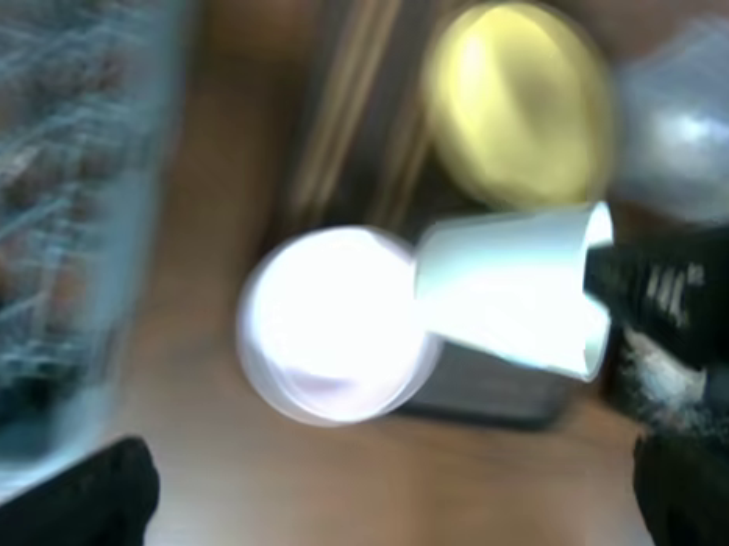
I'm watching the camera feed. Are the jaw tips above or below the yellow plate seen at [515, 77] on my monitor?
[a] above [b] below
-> [b] below
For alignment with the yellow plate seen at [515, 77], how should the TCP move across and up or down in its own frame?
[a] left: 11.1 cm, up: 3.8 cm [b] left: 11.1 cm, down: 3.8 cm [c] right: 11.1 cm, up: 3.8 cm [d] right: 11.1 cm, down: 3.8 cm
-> [c] right: 11.1 cm, up: 3.8 cm
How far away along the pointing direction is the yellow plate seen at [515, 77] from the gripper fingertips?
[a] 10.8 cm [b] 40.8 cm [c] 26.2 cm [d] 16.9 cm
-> [b] 40.8 cm
